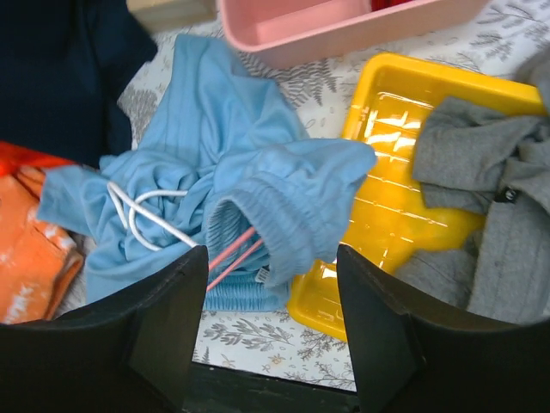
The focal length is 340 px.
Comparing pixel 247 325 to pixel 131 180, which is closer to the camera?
pixel 131 180

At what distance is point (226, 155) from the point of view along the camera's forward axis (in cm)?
35.1

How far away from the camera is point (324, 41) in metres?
0.288

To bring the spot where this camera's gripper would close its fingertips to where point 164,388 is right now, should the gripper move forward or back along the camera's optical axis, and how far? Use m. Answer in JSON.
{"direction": "back", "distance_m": 0.057}

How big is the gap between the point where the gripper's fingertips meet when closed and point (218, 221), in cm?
10.2

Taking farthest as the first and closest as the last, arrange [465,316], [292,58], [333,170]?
[292,58]
[333,170]
[465,316]

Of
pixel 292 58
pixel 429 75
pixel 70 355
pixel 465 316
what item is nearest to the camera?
pixel 70 355

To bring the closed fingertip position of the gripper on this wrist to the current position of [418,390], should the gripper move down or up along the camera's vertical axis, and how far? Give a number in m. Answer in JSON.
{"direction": "down", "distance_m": 0.017}

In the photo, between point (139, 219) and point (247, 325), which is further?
point (247, 325)

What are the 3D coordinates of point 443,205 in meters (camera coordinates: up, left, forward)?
(0.005, -0.158, 0.315)

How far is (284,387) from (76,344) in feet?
1.266

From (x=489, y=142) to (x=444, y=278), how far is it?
12.5 centimetres

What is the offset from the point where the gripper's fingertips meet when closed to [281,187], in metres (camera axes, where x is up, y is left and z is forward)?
(0.035, -0.006, 0.080)

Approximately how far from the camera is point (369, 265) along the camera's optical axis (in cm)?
11.5

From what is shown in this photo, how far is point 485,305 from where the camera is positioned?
10.40 inches

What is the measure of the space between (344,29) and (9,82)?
0.950 feet

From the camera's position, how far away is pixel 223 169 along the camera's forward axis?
1.123 ft

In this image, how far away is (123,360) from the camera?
68 millimetres

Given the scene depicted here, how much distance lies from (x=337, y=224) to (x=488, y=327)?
173 millimetres

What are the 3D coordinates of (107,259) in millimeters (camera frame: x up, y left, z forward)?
(-55, 186, 373)

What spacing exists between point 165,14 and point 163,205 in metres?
0.199

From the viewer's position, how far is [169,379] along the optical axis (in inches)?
3.78

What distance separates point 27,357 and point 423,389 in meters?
0.068

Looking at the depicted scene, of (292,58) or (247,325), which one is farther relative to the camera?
(247,325)

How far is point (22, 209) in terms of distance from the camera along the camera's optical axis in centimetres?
42.1

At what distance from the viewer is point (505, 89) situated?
255mm

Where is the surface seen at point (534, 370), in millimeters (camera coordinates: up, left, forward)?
(-19, -32, 41)
